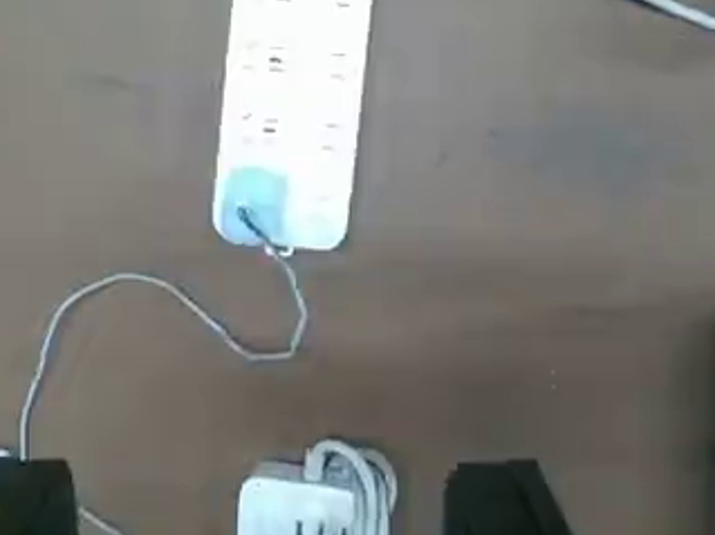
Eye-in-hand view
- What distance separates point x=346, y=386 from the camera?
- 559 mm
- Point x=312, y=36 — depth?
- 499 mm
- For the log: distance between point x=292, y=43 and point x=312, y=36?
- 12 mm
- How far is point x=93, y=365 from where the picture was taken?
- 552 mm
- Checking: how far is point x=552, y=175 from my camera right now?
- 539 mm
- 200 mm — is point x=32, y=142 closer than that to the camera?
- No
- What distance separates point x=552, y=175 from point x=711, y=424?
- 191 mm
